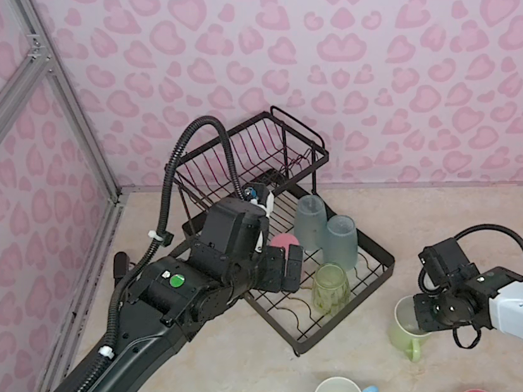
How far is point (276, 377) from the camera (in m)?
0.910
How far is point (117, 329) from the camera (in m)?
0.462
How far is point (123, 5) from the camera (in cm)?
90.6
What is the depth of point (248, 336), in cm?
96.7
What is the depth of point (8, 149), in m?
0.869
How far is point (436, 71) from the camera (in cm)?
102.1
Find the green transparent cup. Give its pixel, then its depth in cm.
(331, 284), 91.9 cm
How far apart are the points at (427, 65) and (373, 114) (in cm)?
16.2
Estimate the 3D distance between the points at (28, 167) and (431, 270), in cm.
79.3
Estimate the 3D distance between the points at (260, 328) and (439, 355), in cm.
36.2
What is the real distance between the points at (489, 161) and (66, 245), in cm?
104.2
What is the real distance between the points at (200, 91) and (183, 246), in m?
0.607
